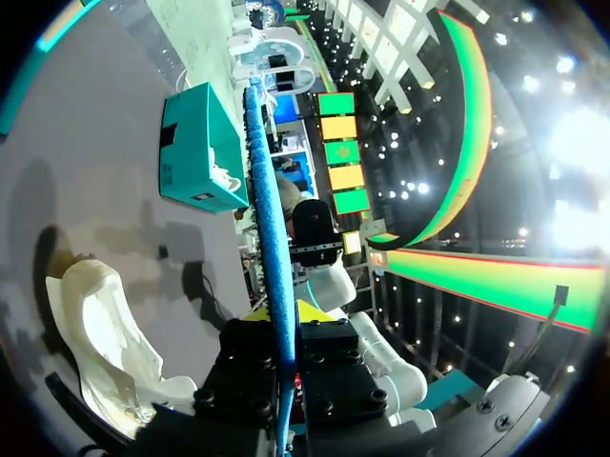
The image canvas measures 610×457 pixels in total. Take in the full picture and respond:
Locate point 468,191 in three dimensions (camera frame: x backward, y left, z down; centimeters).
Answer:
(-323.6, -376.2, -80.3)

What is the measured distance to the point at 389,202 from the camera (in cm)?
658.3

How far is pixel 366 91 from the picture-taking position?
6173 millimetres

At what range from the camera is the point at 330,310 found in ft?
1.50

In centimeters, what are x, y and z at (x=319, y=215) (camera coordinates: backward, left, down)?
(-33.6, -3.5, -2.1)

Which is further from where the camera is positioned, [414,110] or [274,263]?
[414,110]

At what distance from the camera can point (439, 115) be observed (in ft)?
12.37

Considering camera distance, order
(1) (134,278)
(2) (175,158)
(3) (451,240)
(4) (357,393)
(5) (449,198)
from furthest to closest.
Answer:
(3) (451,240)
(5) (449,198)
(2) (175,158)
(1) (134,278)
(4) (357,393)

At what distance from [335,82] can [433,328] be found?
380.99 inches

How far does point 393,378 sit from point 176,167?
71.7 centimetres

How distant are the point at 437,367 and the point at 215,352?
24.214ft

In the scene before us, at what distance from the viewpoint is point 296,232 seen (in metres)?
0.33

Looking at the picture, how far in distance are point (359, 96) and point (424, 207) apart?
504.0cm

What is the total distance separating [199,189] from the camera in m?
0.43

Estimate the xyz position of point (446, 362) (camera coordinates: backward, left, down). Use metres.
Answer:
(-3.899, -4.590, 4.169)

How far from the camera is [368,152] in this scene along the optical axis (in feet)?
23.53

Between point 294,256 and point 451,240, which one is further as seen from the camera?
point 451,240

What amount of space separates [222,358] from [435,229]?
5.68m

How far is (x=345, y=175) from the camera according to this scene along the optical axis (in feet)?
24.73

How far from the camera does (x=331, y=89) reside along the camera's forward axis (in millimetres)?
6422

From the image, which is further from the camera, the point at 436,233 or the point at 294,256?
the point at 436,233

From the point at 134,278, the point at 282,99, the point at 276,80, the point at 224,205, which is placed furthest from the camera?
the point at 282,99

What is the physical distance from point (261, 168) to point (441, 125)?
6.00m
